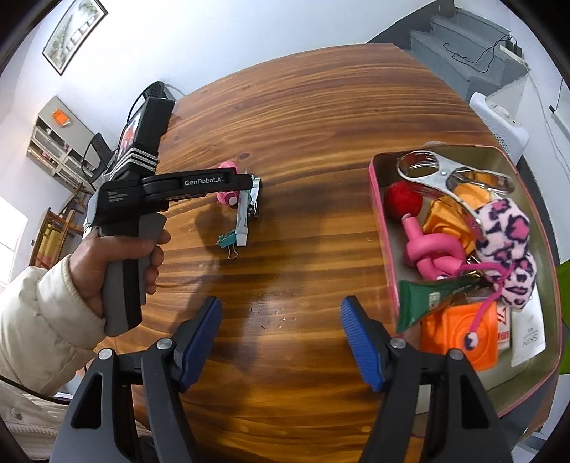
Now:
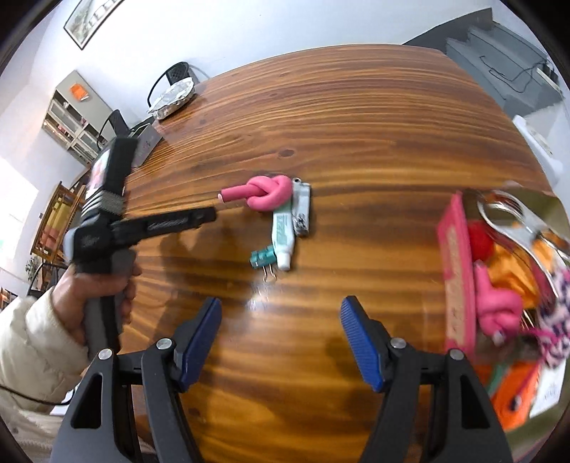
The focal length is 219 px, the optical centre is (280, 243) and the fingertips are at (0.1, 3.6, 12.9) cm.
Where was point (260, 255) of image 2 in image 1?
[224, 238]
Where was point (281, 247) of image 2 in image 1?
[239, 229]
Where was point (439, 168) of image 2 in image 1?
[376, 147]
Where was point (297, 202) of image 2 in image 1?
[249, 193]
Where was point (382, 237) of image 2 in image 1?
[320, 210]
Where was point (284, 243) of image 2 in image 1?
[241, 226]
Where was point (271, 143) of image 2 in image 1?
[232, 149]
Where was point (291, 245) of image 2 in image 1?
[247, 227]
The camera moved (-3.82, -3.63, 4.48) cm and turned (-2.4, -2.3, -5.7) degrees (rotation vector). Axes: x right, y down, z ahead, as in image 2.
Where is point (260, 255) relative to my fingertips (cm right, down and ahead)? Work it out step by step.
Match in image 1: (224, 238)
Lens distortion: small
Without the rotation = (224, 238) rotated by (2.4, 2.3, 5.7) degrees = (234, 224)
Disparity in y = 224 - 255 = -31 px
Pixels from centre = 224 - 243 = -19 px
Depth = (focal length * move down - pixels from centre * move ahead) / disparity = (219 * (-3.63) - (-19) * 4.48) / (-31) = (-794.97 - (-85.12)) / (-31) = -709.85 / (-31) = 22.9 cm
Right of the camera = (x - centre x) * depth / focal length = (260 - 280) * 22.9 / 219 = -2.1 cm
Down from the camera = (y - centre y) * depth / focal length = (255 - 243) * 22.9 / 219 = 1.3 cm
From the fingertips = (right, down, depth) - fingertips = (-2.1, 1.3, 22.9) - (0.1, 3.6, 12.9) = (-2.2, -2.3, 10.0) cm
If I closed now, would that point be between the fingertips? no
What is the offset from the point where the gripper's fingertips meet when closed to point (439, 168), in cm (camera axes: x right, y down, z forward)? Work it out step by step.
Match in image 1: (376, 147)
Lens distortion: too large to triangulate
Depth ≈ 19.8 cm
Right of the camera ≈ 18.9 cm
Down from the camera ≈ -8.8 cm
From the fingertips = (right, down, depth) - fingertips = (18.9, -8.8, 19.8) - (0.1, 3.6, 12.9) = (18.8, -12.4, 6.9) cm
If I closed now, would that point be between the fingertips? no
